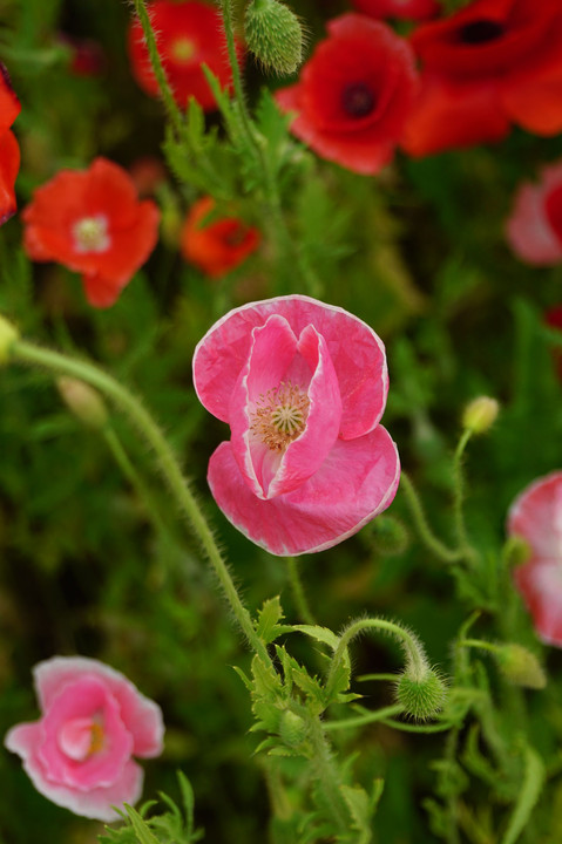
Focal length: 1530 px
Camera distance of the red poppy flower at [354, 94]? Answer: The depth is 24.6 in.
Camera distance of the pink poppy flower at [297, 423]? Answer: The depth is 17.8 in.
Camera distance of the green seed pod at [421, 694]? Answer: The depth is 16.2 in.
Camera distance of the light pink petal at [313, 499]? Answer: The depth is 16.6 in.
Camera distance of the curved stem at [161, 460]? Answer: The depth is 17.4 in.
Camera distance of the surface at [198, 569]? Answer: The depth is 25.2 in.
